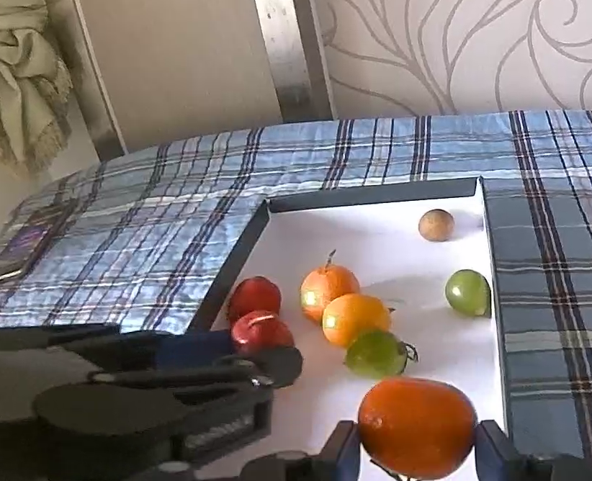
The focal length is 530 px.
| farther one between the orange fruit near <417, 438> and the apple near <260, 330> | The apple. |
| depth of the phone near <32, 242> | 23.8 inches. |
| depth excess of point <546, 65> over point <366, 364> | 13.8 inches. |
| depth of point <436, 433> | 5.2 inches. |
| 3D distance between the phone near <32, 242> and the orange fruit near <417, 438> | 23.6 inches. |
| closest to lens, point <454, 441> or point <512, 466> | Point <512, 466>. |
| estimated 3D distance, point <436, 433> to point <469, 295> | 7.1 inches. |
